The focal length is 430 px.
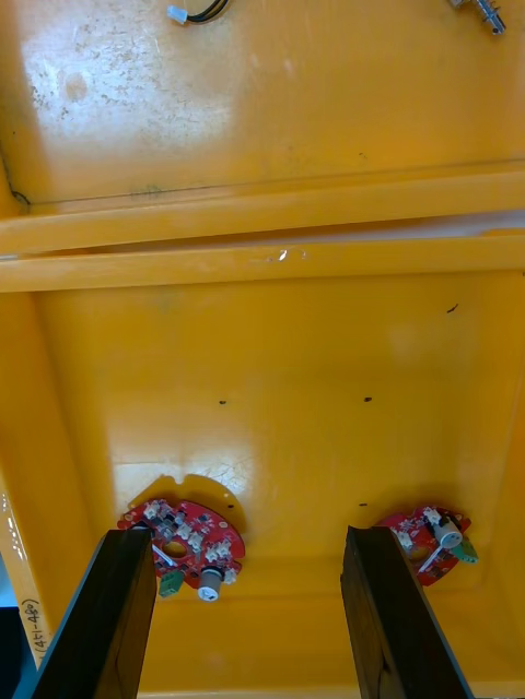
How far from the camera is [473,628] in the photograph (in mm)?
315

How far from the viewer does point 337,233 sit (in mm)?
189

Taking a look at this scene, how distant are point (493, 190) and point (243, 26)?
14.4cm

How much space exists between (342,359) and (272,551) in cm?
16.3

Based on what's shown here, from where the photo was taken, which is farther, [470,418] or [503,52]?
[470,418]

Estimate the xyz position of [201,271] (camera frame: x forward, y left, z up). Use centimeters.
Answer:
(18.7, 2.2, 2.9)

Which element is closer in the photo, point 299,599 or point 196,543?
point 196,543

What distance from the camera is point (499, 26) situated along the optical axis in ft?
0.670

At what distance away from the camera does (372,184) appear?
175 millimetres

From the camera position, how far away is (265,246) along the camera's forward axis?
18.6 cm

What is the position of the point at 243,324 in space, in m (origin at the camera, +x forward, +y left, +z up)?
(0.263, 0.005, 0.009)

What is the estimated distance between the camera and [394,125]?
0.225 meters

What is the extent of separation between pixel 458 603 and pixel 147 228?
0.361 m

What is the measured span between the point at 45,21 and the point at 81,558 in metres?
0.332

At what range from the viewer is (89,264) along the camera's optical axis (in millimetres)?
186

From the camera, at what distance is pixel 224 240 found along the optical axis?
0.611 feet

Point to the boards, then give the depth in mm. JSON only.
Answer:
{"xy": [185, 537], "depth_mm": 302}

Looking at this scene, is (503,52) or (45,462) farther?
(45,462)
